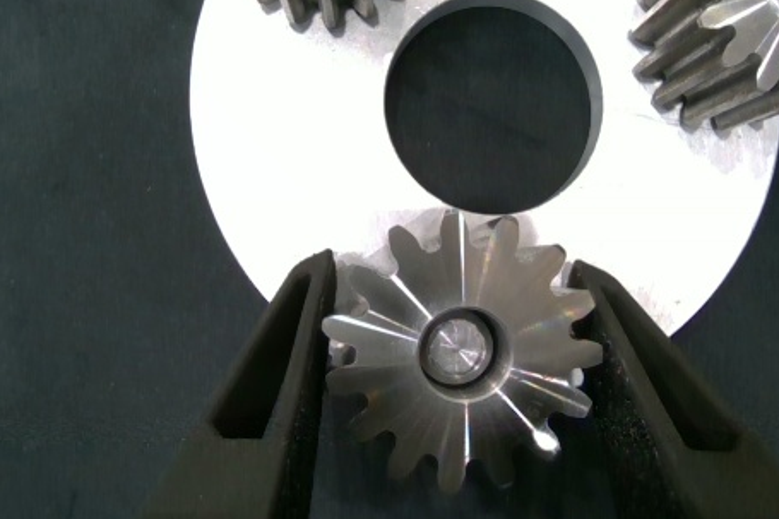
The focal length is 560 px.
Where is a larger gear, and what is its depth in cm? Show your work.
Position in the image: (469, 357)
Endpoints: (390, 232), (522, 443)
Size in the image = √((522 − 390)² + (443 − 232)²) = 249 px
Real size ≈ 4.4 cm
Distance = focal length × real size / size in the image = 560 × 4.4 / 249 = 9.9 cm
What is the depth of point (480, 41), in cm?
13.2
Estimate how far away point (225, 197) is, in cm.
12.6
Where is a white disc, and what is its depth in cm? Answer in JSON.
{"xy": [310, 185], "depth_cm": 12.3}
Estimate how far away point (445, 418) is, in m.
0.098
